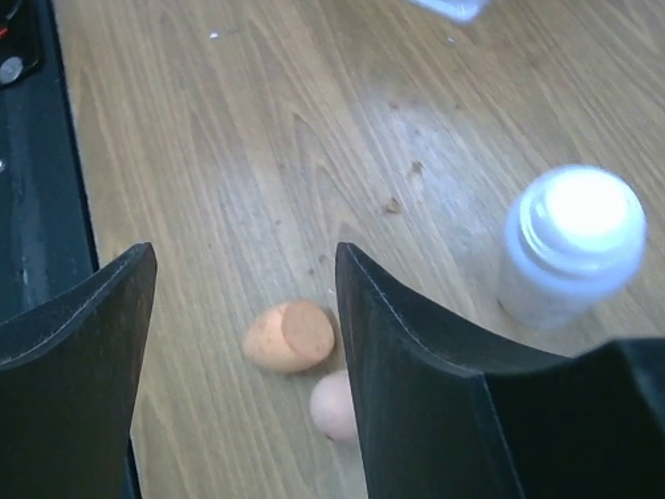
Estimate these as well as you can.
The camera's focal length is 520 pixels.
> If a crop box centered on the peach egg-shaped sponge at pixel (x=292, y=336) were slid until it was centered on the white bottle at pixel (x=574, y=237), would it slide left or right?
Right
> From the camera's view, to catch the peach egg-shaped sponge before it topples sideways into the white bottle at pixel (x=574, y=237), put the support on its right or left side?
Right
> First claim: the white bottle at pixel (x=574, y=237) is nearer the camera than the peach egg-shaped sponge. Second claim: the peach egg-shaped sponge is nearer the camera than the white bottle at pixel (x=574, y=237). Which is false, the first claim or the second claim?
The second claim
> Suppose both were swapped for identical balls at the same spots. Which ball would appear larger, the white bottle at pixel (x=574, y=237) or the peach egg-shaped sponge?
The white bottle
